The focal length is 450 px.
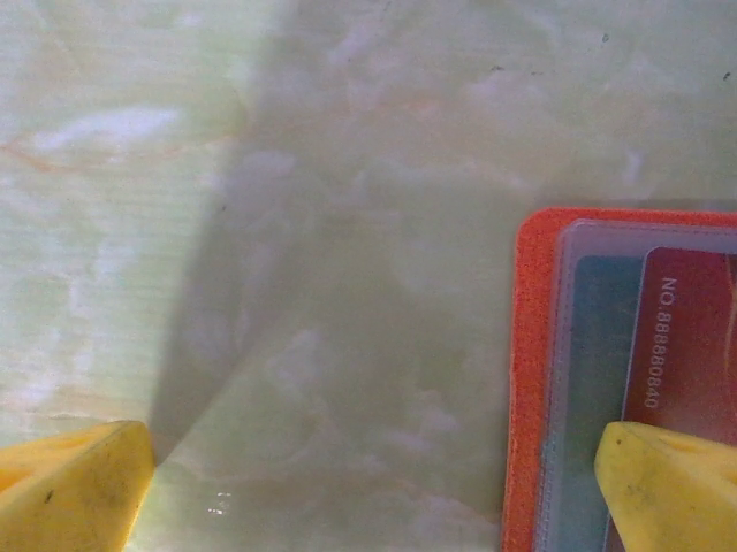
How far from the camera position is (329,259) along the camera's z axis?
0.096 metres

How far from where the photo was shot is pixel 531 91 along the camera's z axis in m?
0.096

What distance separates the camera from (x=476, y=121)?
9.6 cm

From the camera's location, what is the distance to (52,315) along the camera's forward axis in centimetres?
9.3

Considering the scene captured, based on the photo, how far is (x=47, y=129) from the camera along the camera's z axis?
92mm

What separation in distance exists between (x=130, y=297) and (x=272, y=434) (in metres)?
0.041

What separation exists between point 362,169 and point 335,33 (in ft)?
0.095

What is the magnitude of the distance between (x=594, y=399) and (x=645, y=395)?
0.035ft

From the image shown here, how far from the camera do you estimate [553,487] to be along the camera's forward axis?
98 millimetres

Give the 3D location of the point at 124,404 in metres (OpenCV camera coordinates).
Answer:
(-0.051, 0.027, 0.095)

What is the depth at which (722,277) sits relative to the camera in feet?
0.308

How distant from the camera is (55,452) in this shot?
0.238ft

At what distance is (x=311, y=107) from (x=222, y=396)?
0.209 ft

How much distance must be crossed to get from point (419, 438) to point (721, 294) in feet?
0.231

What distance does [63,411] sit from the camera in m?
0.094

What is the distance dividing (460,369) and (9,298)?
3.76 inches

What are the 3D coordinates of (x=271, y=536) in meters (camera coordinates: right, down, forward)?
(-0.021, 0.056, 0.097)

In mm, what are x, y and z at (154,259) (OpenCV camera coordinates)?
(-45, -3, 94)
